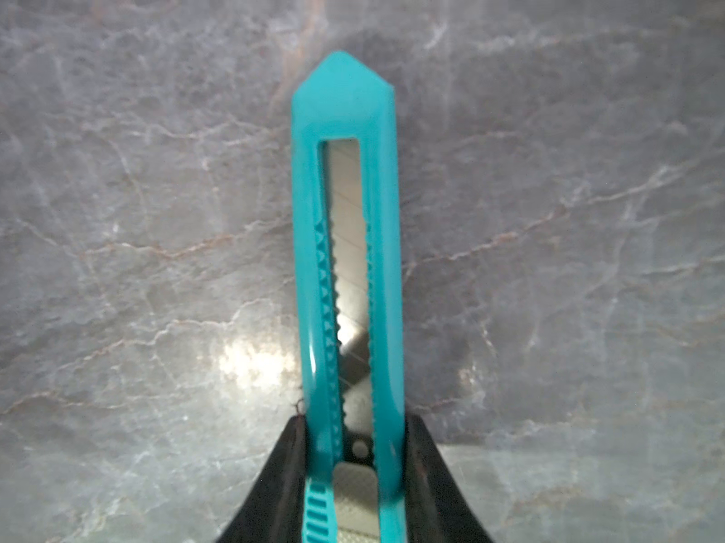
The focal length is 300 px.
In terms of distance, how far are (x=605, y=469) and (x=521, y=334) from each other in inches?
2.03

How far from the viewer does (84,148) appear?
0.079 m

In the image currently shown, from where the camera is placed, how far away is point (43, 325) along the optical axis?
3.68 inches

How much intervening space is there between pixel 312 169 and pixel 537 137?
0.054 m

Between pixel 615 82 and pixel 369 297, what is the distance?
0.072 metres

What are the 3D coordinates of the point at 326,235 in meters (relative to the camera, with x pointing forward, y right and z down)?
(0.076, -0.009, -0.009)

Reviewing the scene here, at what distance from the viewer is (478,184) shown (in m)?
0.077

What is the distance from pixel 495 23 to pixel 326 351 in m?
0.082

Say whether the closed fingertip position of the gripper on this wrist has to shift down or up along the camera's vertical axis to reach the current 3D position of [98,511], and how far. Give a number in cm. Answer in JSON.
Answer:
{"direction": "down", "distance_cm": 3.7}

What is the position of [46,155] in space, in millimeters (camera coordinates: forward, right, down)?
(80, -87, -30)

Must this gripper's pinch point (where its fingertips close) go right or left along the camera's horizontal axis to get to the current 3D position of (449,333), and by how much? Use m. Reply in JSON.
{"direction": "right", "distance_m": 0.028}

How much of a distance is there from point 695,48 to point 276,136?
0.095m

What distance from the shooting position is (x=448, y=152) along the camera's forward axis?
0.076 meters

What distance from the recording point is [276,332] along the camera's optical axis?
0.091 meters

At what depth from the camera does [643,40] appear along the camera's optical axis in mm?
68

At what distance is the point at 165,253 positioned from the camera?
0.086 m

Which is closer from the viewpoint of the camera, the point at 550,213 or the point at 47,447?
the point at 550,213

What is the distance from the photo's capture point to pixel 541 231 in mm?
80

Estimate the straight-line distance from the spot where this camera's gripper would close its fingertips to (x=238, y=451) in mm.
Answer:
40

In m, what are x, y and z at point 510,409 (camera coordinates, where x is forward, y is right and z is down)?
(0.094, 0.044, 0.038)

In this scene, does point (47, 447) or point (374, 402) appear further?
point (47, 447)

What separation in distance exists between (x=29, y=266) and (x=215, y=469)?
84 mm

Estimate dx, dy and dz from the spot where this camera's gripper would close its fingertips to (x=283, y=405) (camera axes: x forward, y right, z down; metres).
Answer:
(0.001, -0.022, -0.009)

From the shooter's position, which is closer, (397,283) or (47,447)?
(397,283)

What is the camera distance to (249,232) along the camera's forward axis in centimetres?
8.3
